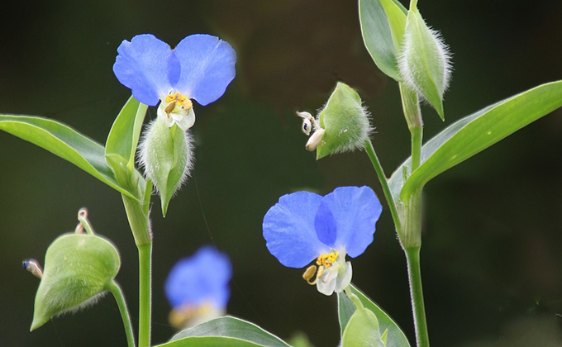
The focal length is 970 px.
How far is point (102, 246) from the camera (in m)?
0.184
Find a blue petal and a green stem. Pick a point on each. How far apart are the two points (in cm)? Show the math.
Blue petal: pixel (293, 229), depth ≈ 17.7 cm
Green stem: pixel (383, 183), depth ≈ 18.2 cm
Difference in the image plane ≈ 1.9 cm
Depth difference = 18.2 - 17.7 = 0.5 cm
Distance = √(difference in the image plane² + depth difference²) = √(1.9² + 0.5²) = 2.0 cm
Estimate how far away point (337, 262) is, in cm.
17.6
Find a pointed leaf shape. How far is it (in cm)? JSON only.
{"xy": [425, 61], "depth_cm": 18.5}
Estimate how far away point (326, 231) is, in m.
0.173
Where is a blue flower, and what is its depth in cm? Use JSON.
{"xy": [175, 73], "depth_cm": 18.4}
